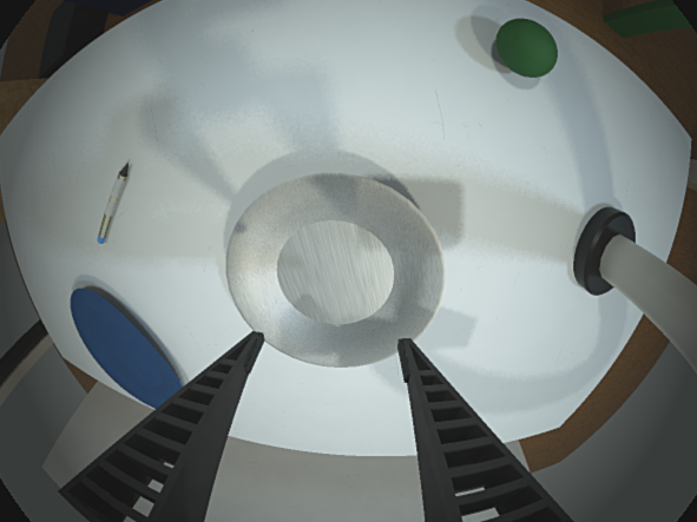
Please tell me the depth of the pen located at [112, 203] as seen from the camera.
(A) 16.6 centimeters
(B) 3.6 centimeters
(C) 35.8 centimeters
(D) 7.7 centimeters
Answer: (A) 16.6 centimeters
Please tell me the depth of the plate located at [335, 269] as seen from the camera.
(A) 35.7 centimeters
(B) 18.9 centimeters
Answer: (B) 18.9 centimeters
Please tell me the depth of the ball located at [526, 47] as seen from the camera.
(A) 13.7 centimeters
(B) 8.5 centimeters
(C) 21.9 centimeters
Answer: (B) 8.5 centimeters
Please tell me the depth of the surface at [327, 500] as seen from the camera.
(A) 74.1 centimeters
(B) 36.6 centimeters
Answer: (B) 36.6 centimeters
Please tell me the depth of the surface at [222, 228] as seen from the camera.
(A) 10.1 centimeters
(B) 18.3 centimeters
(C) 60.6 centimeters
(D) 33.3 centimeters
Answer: (B) 18.3 centimeters
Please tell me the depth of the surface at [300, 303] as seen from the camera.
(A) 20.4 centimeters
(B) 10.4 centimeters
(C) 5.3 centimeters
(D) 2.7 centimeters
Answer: (A) 20.4 centimeters
